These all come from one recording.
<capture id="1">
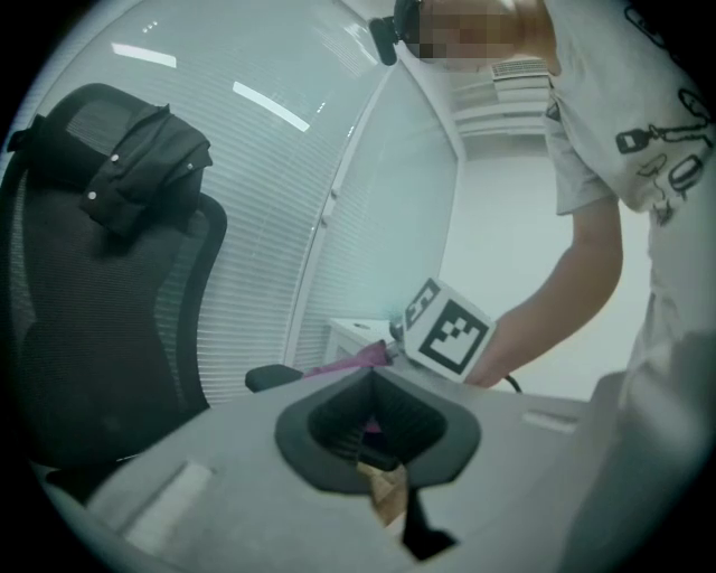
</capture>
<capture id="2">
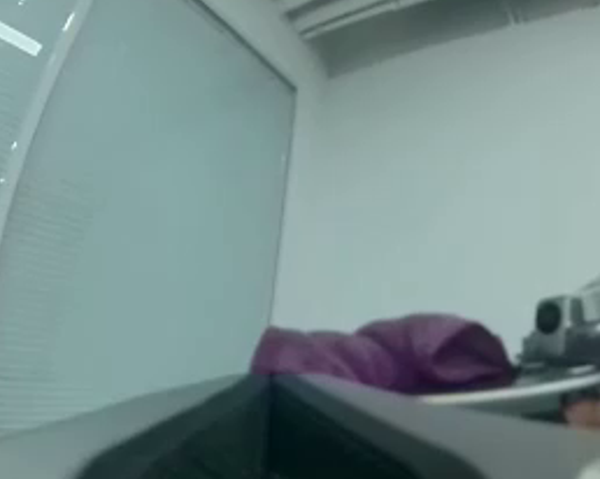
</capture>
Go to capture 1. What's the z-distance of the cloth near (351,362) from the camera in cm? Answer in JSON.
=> {"value_cm": 20.2}
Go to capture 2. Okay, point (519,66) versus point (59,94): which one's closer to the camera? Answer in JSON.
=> {"value": "point (59,94)"}
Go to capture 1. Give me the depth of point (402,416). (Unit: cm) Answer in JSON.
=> {"value_cm": 7.1}
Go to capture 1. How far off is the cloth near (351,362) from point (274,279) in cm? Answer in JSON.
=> {"value_cm": 40.8}
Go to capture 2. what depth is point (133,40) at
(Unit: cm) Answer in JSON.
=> {"value_cm": 100.0}
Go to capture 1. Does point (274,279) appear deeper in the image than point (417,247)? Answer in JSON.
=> {"value": false}
